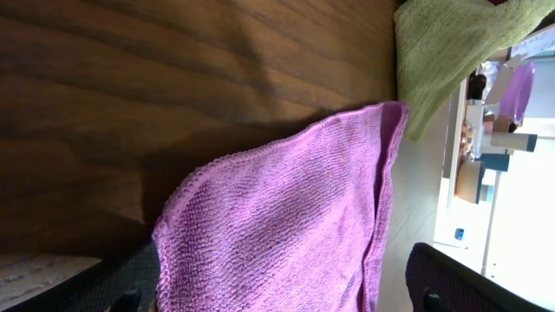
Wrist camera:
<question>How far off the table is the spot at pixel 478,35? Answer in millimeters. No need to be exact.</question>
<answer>75</answer>
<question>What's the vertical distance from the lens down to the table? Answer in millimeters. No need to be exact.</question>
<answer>90</answer>
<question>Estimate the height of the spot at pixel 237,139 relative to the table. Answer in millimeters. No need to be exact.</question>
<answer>0</answer>
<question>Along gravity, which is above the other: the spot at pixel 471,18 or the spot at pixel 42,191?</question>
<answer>spot at pixel 471,18</answer>
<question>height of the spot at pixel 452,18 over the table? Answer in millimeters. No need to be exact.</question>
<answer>55</answer>
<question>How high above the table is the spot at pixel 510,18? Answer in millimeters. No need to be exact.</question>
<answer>96</answer>
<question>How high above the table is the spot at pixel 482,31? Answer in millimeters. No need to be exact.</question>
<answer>78</answer>
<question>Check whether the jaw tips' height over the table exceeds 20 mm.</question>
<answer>yes</answer>
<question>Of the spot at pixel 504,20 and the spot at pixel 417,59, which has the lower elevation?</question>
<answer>spot at pixel 417,59</answer>
